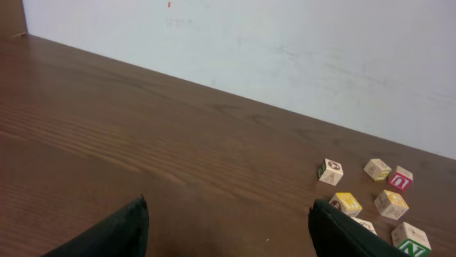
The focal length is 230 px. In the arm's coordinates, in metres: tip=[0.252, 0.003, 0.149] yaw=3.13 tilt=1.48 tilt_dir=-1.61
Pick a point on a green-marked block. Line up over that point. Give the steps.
Green-marked block: at (412, 238)
Where the gripper would land: below the picture
Error right in the picture ≈ 0.288 m
Error up in the picture ≈ 0.120 m
Picture right, in the arm's axes = (cos(yaw), sin(yaw)) = (cos(3.13), sin(3.13)) = (-1.000, 0.012)
Picture up, in the arm's axes = (-sin(yaw), cos(yaw)) = (-0.012, -1.000)
Move = error right × picture right + error up × picture up = 0.288 × (-1.000, 0.012) + 0.120 × (-0.012, -1.000) = (-0.289, -0.117) m
Goal = tip + move = (0.252, 0.003) + (-0.289, -0.117) = (-0.037, -0.114) m
Distance to move = √((-0.289)² + (-0.117)²) = 0.312 m
Lined up already (within 0.02 m)? 0.312 ≥ 0.02, so no
